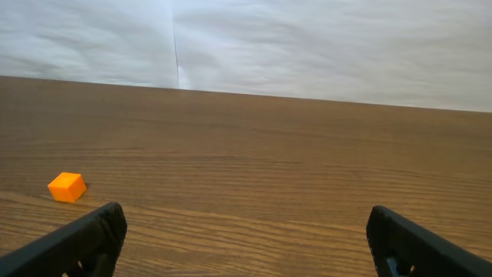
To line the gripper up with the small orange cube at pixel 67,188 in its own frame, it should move 22 cm left and 12 cm down.
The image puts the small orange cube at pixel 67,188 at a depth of 31 cm.
